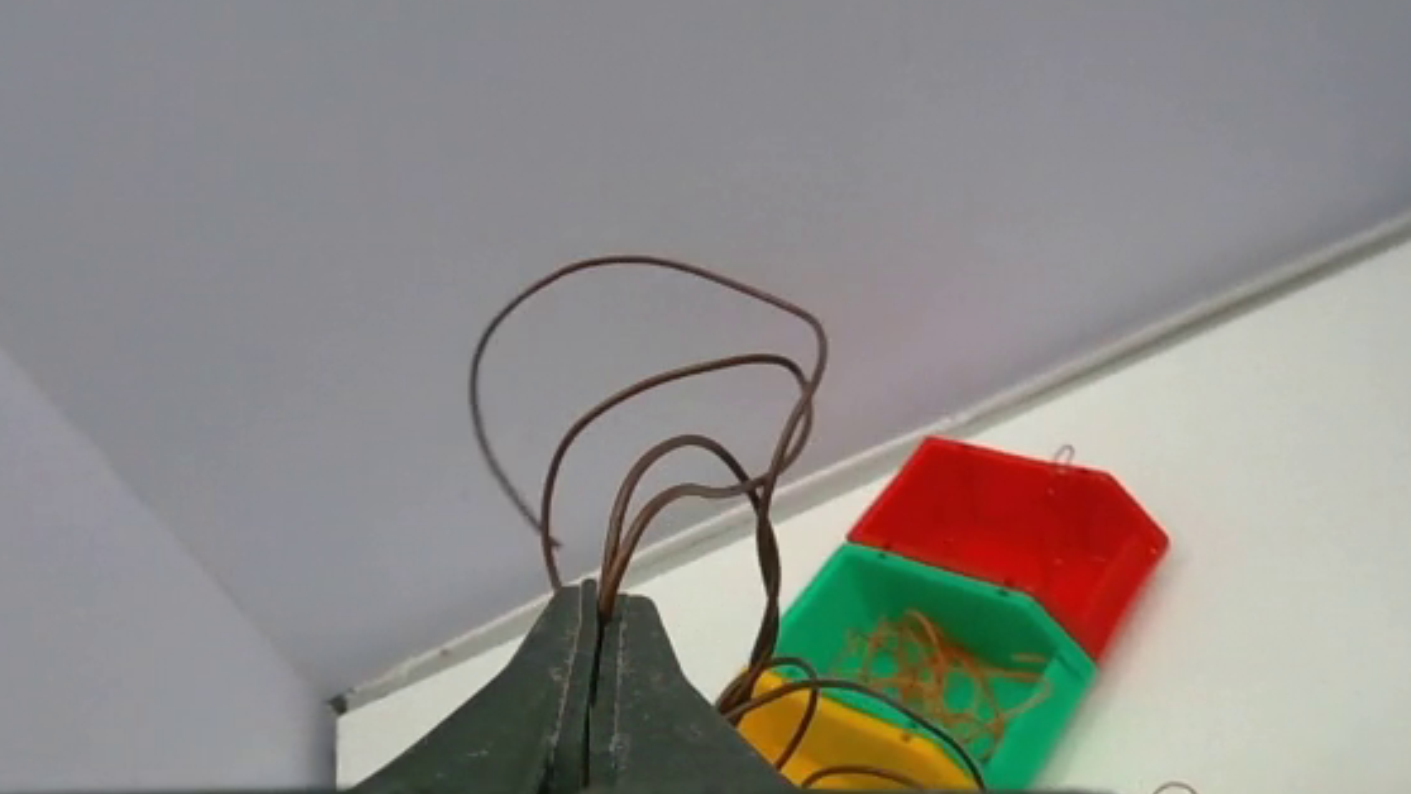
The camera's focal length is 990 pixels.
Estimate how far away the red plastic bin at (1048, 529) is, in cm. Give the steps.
Actual size ≈ 18.0 cm
Edges: (900, 469), (1142, 586)
Apparent size = √((1142 - 900)² + (586 - 469)²) = 269 px
Depth = focal length · actual size / apparent size = 990 · 18.0 / 269 = 66.2 cm
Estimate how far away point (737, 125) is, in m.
0.693
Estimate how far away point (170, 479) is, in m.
0.744
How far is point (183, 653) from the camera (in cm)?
71.0
